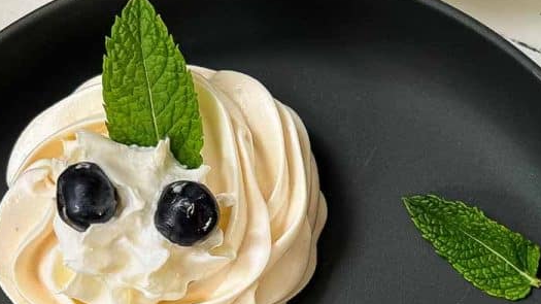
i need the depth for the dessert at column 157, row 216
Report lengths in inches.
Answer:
Approx. 16.6 in.
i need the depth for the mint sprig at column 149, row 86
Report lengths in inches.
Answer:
Approx. 16.7 in.
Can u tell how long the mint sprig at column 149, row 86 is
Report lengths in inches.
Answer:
Approx. 1.6 in.
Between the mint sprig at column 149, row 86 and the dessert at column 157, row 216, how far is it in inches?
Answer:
Approx. 1.2 in.
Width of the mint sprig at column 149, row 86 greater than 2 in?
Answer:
No.
